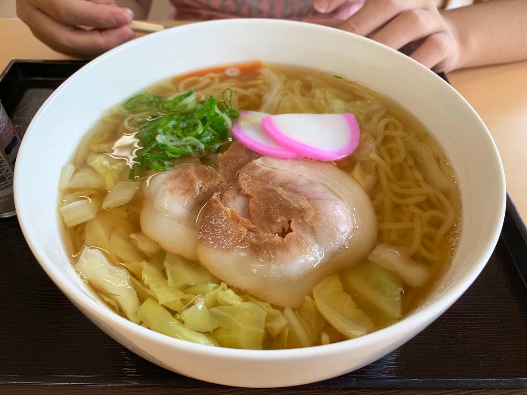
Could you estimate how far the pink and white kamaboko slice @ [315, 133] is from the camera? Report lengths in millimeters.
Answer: The camera is 235 mm from the pink and white kamaboko slice @ [315, 133].
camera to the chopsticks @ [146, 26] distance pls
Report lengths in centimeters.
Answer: About 29 cm from the camera.
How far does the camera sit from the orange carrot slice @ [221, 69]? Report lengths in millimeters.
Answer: Around 282 mm.
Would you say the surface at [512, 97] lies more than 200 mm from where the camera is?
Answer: Yes.
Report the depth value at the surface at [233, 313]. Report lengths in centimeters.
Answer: Roughly 18 cm from the viewpoint.
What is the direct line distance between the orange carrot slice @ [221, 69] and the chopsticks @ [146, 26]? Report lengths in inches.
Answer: Looks like 2 in.
